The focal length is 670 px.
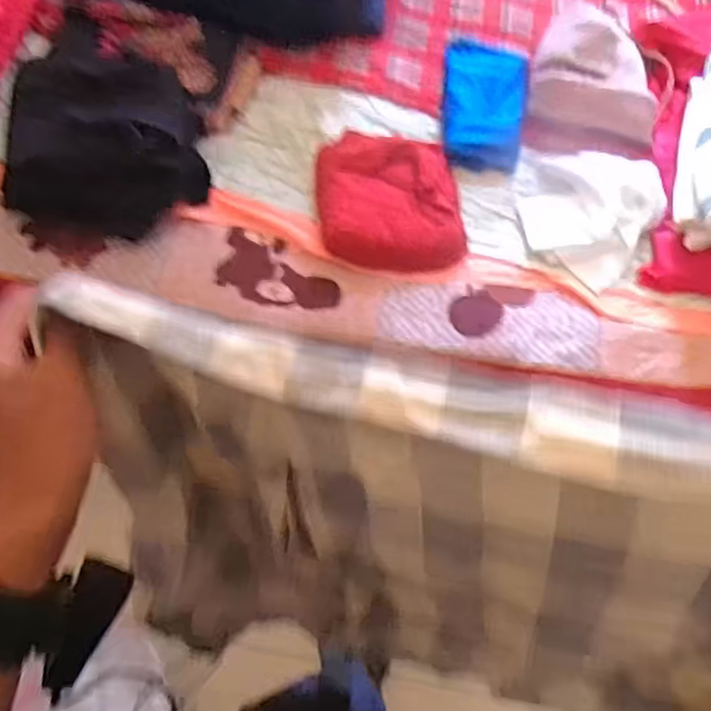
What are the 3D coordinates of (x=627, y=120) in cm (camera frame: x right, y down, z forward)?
(47.7, -41.2, 117.7)

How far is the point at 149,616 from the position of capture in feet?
1.750

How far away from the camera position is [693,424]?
289mm

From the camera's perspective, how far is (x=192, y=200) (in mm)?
1140

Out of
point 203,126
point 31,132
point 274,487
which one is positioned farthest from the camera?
point 203,126

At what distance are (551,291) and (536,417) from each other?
870 mm

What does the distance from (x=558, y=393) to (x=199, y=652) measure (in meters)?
0.500

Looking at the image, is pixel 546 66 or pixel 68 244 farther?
pixel 546 66

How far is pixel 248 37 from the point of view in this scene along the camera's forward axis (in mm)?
1312

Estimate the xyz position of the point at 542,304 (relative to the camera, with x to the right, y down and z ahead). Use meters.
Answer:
(0.311, -0.085, 1.118)

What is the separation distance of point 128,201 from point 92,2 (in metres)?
0.477

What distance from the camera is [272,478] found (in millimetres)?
449

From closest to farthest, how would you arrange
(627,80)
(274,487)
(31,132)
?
(274,487) → (31,132) → (627,80)

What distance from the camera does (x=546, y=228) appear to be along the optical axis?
3.842 feet

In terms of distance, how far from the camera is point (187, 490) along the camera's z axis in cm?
50.6

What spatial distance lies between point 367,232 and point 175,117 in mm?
405

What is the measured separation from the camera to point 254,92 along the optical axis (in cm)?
125.9

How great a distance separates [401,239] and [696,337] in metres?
0.504

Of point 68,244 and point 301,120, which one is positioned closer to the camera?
point 68,244

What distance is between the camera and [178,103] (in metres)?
1.191

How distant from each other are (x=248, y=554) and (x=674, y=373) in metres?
0.790

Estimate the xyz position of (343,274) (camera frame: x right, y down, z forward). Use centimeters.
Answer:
(-2.0, -13.2, 110.2)
